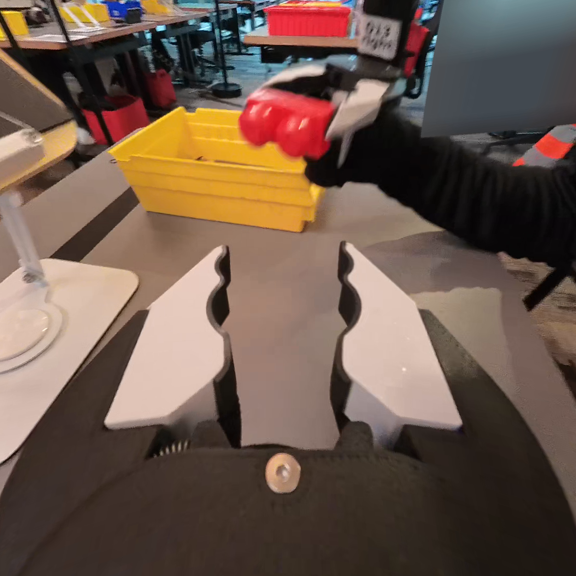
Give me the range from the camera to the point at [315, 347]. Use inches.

11.9 inches.

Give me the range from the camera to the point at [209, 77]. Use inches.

144.2 inches.

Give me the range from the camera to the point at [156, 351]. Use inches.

3.0 inches.

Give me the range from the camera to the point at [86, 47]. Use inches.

71.4 inches.

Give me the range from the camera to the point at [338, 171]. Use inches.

12.0 inches.

